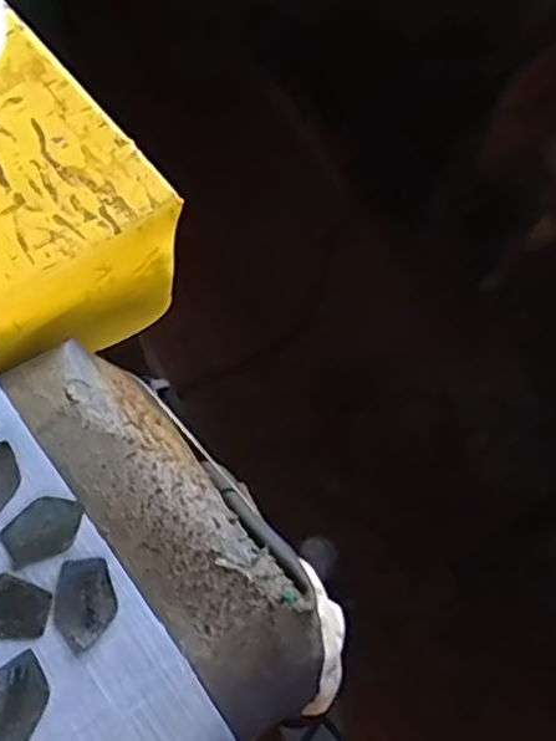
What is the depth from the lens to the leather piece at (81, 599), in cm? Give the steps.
Edge pixels: (83, 558), (83, 651)
True size across the view ≈ 5.8 cm
Size in the image = 651 - 558 = 93 px
Focal length ≈ 730 px
Distance = focal length · true size / size in the image = 730 · 5.8 / 93 = 45.5 cm
